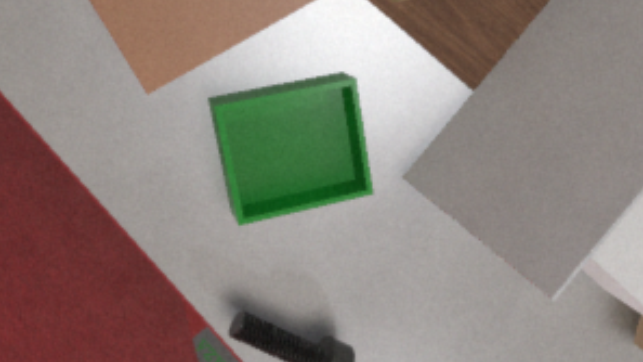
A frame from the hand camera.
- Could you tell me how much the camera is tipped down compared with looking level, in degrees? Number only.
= 69
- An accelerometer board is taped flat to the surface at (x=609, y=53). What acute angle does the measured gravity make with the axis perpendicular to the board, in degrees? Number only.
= 52
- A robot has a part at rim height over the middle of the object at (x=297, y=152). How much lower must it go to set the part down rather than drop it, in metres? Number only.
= 0.02
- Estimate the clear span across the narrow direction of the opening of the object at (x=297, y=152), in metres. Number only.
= 0.05
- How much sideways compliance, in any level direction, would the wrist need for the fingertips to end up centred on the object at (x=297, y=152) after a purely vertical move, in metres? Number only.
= 0.06
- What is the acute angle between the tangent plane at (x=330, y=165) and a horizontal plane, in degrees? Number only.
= 0
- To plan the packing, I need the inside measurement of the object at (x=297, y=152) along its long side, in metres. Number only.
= 0.06
